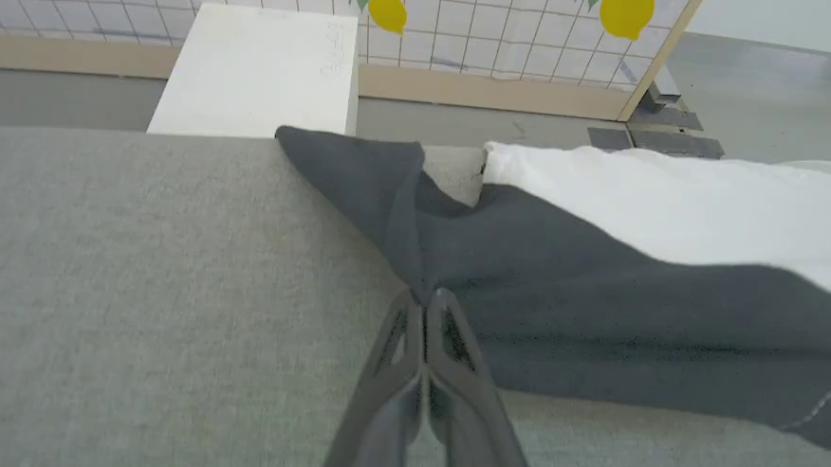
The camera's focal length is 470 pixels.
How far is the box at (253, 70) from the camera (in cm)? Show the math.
Physical span ≈ 22.4 cm
Opposite edges: (174, 68), (358, 74)
Apparent span = √((358 - 174)² + (74 - 68)²) = 184 px
Depth = focal length × physical span / apparent span = 470 × 22.4 / 184 = 57.2 cm
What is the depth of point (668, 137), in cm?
78.6
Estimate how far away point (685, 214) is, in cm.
24.2
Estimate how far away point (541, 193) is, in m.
0.235
